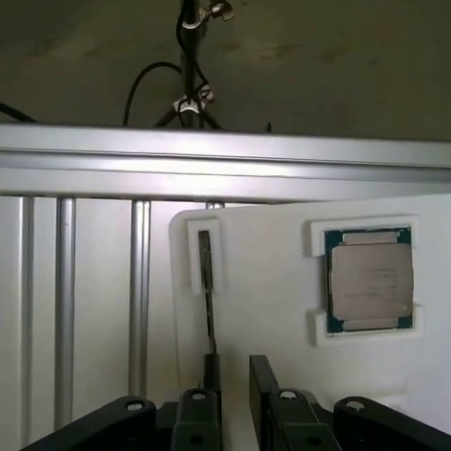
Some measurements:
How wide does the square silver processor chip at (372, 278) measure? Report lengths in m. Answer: 0.042 m.
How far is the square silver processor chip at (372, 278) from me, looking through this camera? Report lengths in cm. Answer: 18.6 cm.
